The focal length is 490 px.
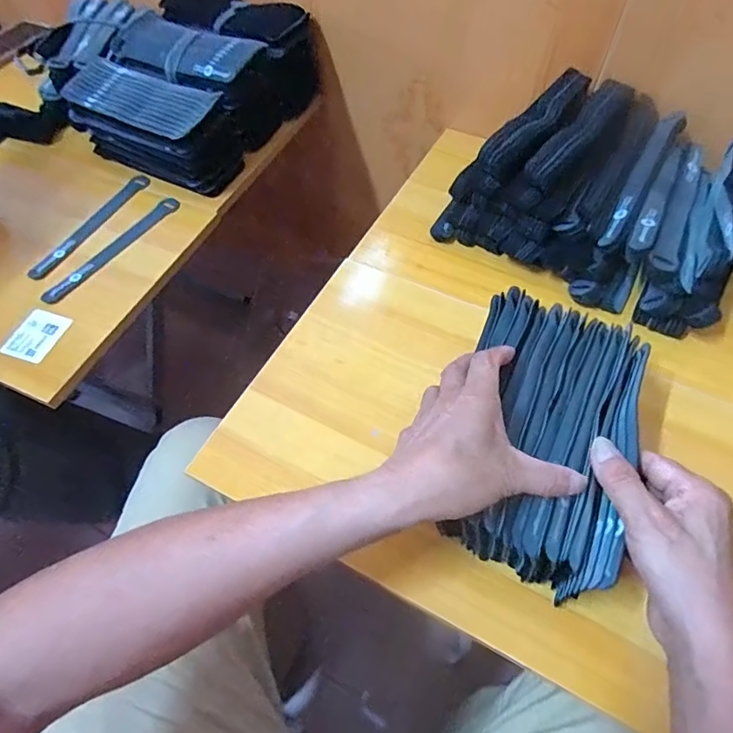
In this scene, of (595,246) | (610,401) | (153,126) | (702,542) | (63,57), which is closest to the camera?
(702,542)

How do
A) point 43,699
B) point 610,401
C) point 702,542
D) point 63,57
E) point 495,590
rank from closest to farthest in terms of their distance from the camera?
point 43,699 < point 702,542 < point 610,401 < point 495,590 < point 63,57

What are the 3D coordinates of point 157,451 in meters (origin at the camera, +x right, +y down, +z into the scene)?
(-0.219, 0.089, 0.511)

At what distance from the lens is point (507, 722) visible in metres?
0.41

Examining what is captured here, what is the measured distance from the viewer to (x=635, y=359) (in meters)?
0.39

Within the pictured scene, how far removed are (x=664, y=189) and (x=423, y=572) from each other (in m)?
0.46

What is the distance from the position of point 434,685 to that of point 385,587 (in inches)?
18.88

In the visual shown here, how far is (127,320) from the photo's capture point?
0.54 m

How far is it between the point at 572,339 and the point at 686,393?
0.625 feet

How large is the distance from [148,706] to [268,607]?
41.4cm

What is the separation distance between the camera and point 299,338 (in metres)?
0.50

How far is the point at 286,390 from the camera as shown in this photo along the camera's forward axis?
47.7 cm

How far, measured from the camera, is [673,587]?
0.28 metres

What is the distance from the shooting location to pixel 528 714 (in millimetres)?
407

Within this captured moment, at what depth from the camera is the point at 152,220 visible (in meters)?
0.63

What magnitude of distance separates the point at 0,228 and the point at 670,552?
2.664 feet

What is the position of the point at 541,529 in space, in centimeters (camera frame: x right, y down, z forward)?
(11.7, 10.9, 32.7)

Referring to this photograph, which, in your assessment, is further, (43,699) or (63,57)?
(63,57)

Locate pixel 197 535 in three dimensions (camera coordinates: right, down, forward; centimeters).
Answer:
(-9.2, 9.2, 26.6)

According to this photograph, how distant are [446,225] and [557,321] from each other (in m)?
0.23

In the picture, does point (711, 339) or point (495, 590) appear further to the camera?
point (711, 339)

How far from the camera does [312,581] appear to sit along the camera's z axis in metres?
0.81

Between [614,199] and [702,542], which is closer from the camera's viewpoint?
[702,542]
